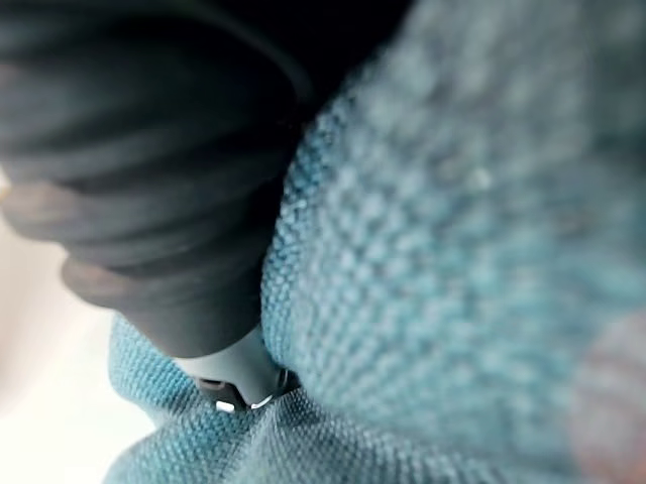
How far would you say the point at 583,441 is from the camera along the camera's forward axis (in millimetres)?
43

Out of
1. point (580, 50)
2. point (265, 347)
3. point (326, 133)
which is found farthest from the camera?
point (265, 347)

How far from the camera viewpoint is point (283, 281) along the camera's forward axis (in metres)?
0.067

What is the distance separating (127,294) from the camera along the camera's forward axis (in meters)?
0.058

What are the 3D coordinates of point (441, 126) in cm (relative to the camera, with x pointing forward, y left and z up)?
(4.6, -1.9, 1.9)

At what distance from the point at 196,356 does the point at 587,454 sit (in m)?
0.075

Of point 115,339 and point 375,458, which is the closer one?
point 375,458

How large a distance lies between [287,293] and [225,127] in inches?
1.43

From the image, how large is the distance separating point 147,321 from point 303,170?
0.148 ft

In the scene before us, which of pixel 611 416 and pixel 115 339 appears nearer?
pixel 611 416

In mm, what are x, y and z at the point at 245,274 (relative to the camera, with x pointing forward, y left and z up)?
(65, 15, -4)

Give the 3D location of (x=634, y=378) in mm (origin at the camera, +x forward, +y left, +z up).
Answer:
(39, -42, -16)

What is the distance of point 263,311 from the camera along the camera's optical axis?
74 mm

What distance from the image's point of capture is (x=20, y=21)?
3.1 cm

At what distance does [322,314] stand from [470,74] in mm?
47

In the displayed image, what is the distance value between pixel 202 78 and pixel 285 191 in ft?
0.090

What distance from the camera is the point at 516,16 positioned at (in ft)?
0.128

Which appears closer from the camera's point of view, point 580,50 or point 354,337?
point 580,50

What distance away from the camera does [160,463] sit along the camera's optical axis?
0.269 feet

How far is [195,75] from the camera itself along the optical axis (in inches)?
1.50

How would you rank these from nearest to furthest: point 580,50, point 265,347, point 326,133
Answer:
point 580,50 < point 326,133 < point 265,347

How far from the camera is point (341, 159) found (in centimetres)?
5.5

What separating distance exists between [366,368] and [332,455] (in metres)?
0.023
